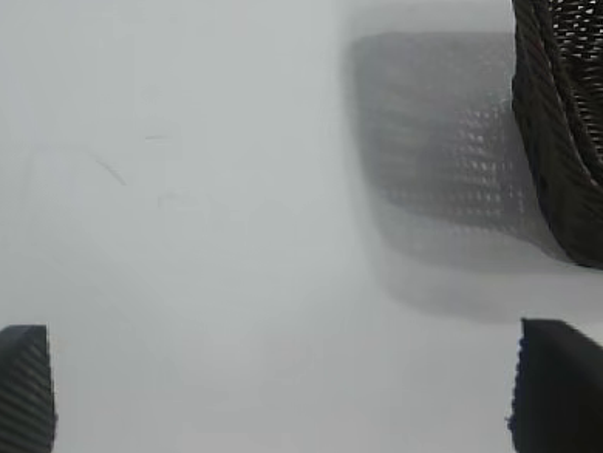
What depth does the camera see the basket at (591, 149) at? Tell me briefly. Around 353 mm.
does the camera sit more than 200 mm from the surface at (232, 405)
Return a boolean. true
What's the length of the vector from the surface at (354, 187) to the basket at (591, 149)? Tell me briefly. roughly 132 mm
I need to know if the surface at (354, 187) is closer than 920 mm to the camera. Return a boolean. true
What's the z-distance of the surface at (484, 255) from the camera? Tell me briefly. Depth: 419 mm.
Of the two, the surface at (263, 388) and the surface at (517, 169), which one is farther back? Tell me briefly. The surface at (517, 169), I'd say.
